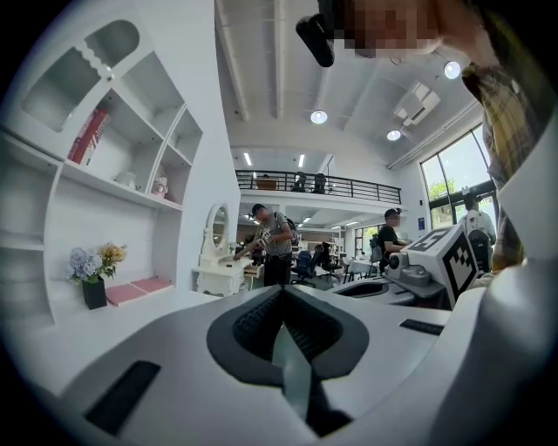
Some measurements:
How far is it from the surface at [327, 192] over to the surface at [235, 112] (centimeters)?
500.1 cm

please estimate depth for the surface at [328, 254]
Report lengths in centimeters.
347.1 cm

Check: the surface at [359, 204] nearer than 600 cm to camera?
yes

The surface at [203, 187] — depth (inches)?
52.6 in

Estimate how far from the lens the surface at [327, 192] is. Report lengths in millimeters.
4764 mm

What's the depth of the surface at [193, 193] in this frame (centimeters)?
115.4 cm

